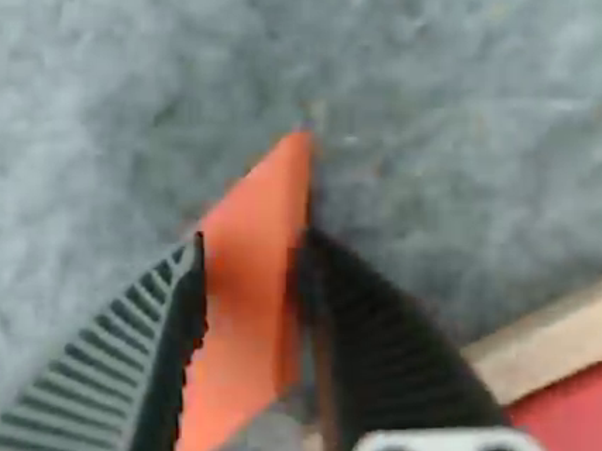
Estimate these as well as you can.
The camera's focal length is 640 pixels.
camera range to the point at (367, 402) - 8.6 cm
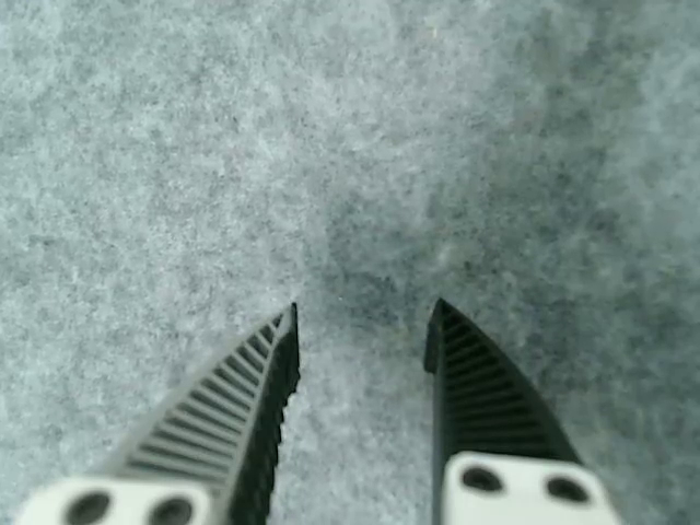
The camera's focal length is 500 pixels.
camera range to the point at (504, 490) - 7.2 cm
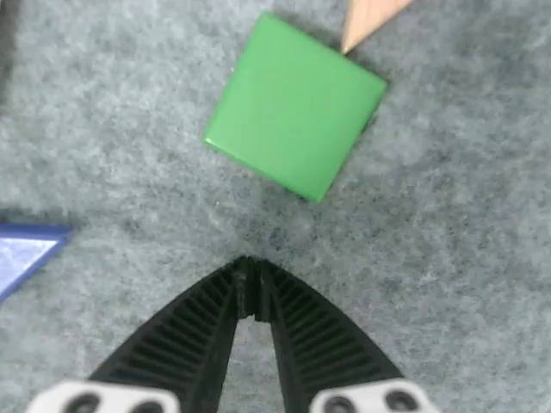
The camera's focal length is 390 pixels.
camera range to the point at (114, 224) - 11.2 cm
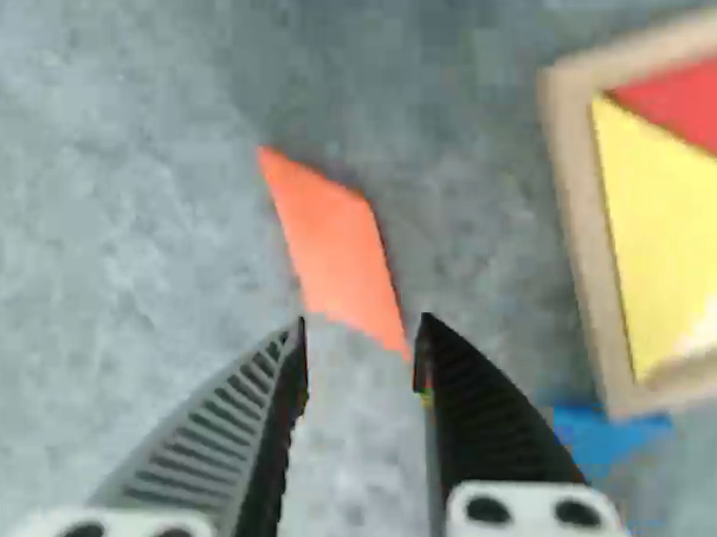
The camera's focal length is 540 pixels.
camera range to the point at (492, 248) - 14.8 cm
